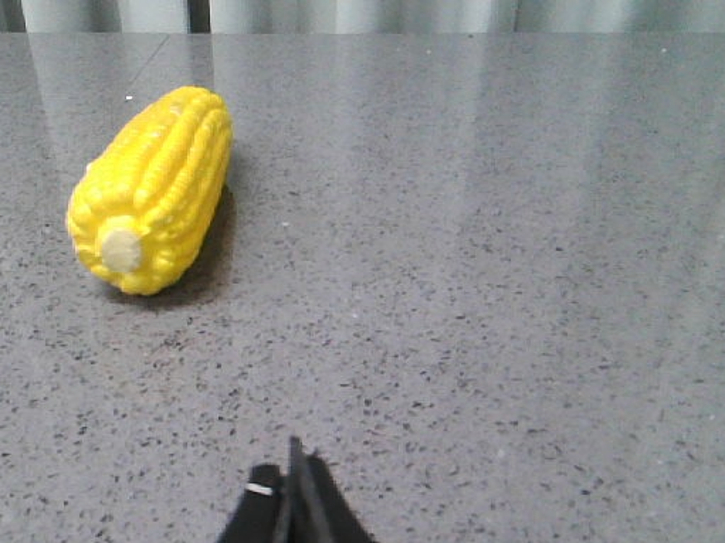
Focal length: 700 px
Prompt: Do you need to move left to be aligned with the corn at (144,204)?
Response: Yes

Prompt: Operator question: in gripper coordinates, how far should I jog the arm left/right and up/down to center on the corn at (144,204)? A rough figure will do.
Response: Move the gripper 2 in to the left and 1 in up.

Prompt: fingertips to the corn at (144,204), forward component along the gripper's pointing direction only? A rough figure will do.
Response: 5 in from the fingertips.

